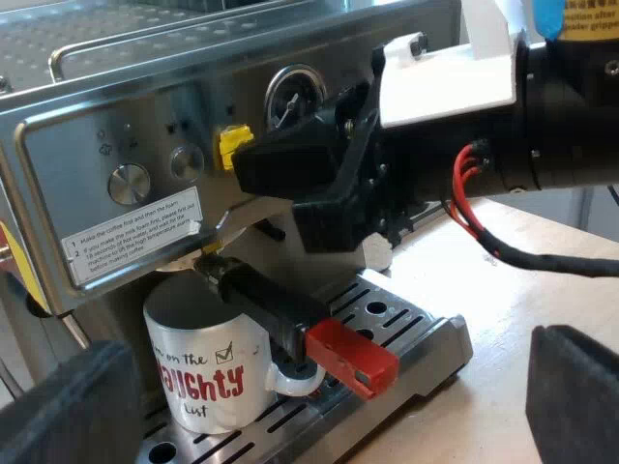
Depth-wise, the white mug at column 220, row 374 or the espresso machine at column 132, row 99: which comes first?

the espresso machine

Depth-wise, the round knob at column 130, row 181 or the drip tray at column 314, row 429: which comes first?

the round knob

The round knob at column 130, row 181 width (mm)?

around 19 mm

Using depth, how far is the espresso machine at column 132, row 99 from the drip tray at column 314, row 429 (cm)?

around 26.7 cm

